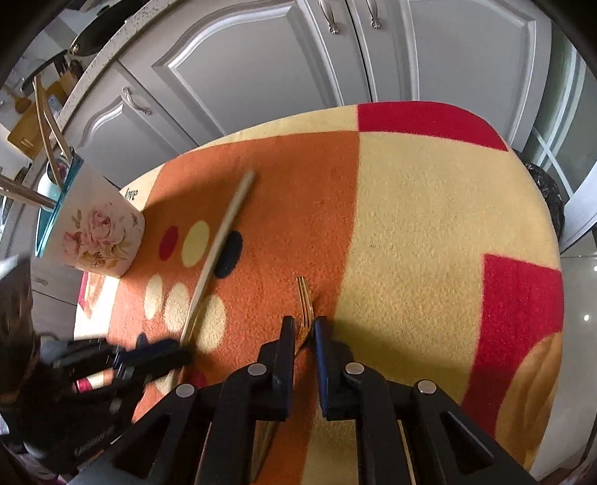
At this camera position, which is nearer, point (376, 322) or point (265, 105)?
point (376, 322)

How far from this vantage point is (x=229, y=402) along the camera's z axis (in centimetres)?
5.7

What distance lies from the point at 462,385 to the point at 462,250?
75 mm

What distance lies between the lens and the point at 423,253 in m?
0.119

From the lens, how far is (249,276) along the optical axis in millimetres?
152

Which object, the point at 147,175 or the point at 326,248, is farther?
the point at 147,175

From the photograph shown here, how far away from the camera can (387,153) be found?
15.5cm

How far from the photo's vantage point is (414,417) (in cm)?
5.2

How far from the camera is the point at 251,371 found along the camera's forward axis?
7.4cm

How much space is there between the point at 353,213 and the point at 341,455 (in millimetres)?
146

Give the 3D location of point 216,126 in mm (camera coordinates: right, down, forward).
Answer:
(-197, -286, 491)

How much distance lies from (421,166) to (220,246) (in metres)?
0.159

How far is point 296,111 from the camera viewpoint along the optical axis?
45.3 centimetres

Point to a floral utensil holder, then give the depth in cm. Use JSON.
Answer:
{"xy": [101, 235], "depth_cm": 17.2}

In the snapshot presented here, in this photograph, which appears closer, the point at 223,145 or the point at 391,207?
the point at 391,207

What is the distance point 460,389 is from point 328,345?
0.256 feet

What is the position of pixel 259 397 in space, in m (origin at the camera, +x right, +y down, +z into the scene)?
(-0.014, 0.052, 0.065)

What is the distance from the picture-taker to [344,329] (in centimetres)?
11.8

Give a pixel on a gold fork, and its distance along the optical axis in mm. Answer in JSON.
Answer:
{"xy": [305, 299], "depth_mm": 130}

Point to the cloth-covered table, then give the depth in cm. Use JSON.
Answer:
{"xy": [430, 224], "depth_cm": 12.4}
